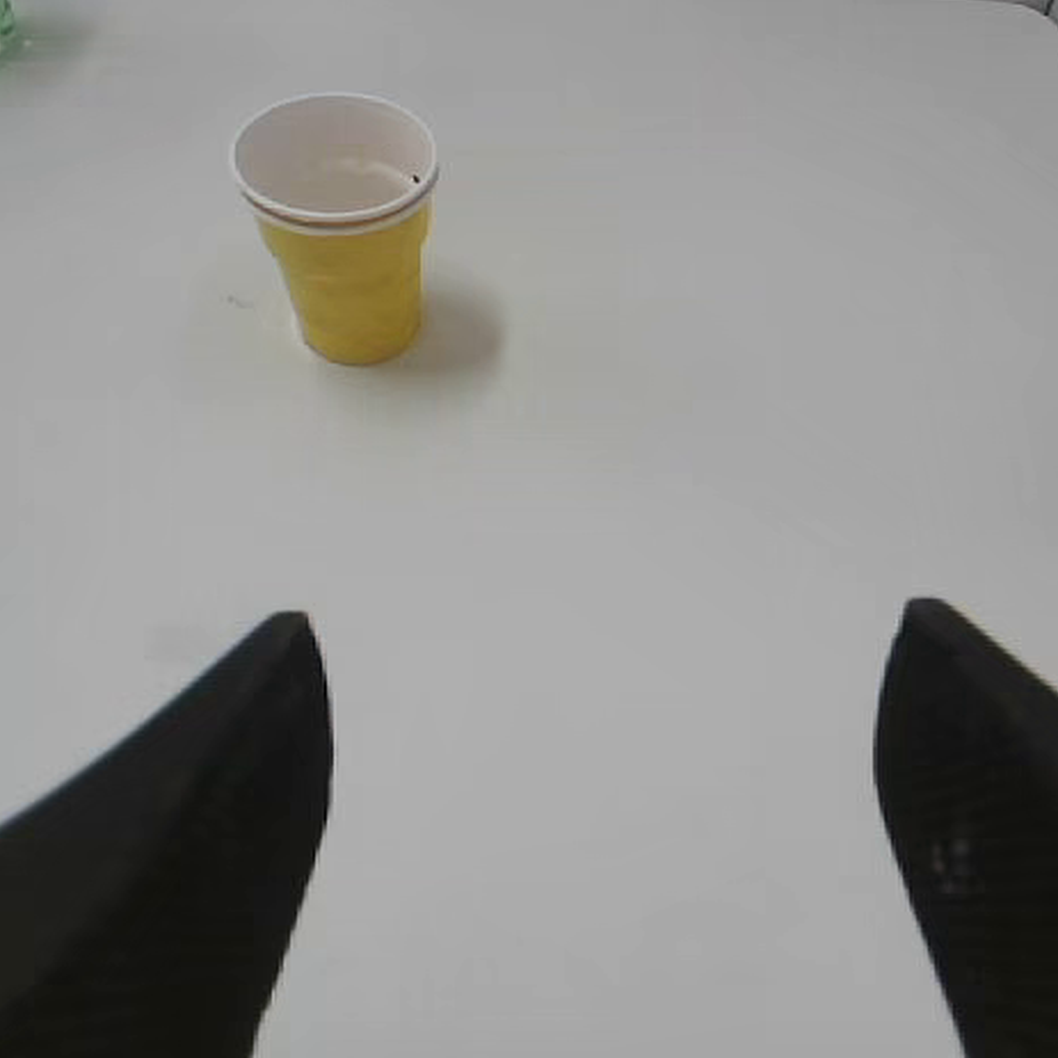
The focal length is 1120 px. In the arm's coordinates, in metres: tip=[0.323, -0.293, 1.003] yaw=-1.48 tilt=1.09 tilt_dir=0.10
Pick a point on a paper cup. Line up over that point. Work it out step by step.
Paper cup: at (339, 225)
Going straight down, the gripper lands: below the picture
Error right in the picture ≈ -0.088 m
Error up in the picture ≈ 0.241 m
Picture right, in the arm's axes = (cos(yaw), sin(yaw)) = (cos(-1.48), sin(-1.48)) = (0.091, -0.996)
Picture up, in the arm's axes = (-sin(yaw), cos(yaw)) = (0.996, 0.091)
Move = error right × picture right + error up × picture up = -0.088 × (0.091, -0.996) + 0.241 × (0.996, 0.091) = (0.232, 0.110) m
Goal = tip + move = (0.323, -0.293) + (0.232, 0.110) = (0.555, -0.183) m
Distance to move = √(0.232² + 0.110²) = 0.257 m
Lined up already (within 0.02 m)? 0.257 ≥ 0.02, so no
